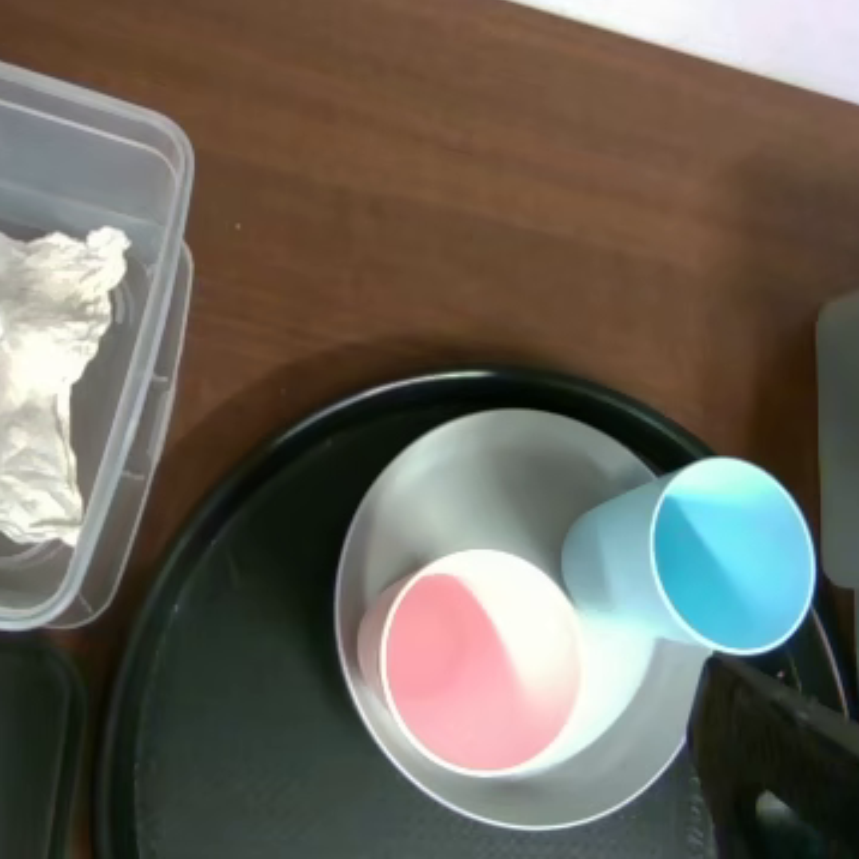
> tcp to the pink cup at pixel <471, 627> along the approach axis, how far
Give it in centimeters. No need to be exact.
16 cm
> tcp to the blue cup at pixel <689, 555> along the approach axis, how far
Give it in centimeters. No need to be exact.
23 cm
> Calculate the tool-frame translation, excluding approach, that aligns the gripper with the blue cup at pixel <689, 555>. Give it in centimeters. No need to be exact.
17 cm right / 14 cm down
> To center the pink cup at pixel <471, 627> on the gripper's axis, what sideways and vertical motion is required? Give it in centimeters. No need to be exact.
6 cm right / 12 cm down
